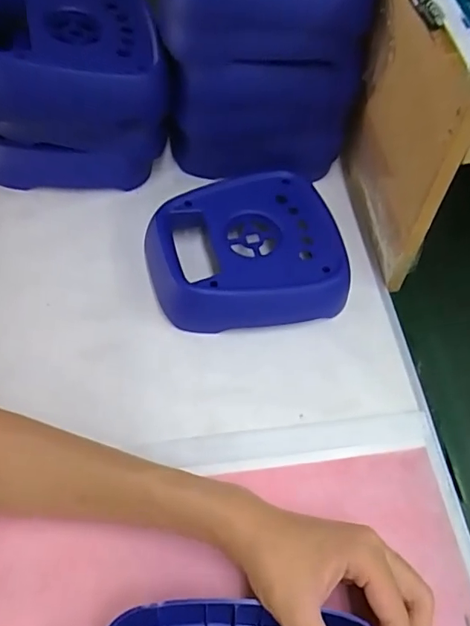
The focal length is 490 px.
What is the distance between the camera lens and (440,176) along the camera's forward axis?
36.1cm

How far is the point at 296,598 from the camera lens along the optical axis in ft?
0.89

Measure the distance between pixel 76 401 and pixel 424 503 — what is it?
28.0 cm

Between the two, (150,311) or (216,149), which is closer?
(150,311)

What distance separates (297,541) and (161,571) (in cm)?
10.6

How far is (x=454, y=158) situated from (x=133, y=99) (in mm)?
280

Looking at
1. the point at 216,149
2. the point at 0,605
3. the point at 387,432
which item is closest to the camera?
the point at 0,605

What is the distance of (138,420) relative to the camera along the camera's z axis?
38.9 cm

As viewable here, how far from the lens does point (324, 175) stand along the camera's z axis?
0.56 m

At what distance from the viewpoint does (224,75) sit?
18.07 inches

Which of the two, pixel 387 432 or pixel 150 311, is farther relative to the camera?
pixel 150 311

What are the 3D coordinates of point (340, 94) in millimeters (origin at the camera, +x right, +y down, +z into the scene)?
(99, -203, 485)

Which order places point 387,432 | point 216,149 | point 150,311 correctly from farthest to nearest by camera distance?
point 216,149, point 150,311, point 387,432

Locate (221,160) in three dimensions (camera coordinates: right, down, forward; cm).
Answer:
(-1.5, -15.7, 53.4)

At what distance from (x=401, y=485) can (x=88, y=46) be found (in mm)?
455

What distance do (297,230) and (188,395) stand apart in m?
0.18

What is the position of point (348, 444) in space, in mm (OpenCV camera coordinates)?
(90, 106, 384)

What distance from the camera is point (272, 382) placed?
1.349ft

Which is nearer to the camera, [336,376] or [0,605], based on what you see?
[0,605]

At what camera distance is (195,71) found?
459 millimetres

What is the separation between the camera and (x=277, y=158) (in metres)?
0.53

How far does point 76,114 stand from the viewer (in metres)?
0.47

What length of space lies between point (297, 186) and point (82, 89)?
0.21 meters
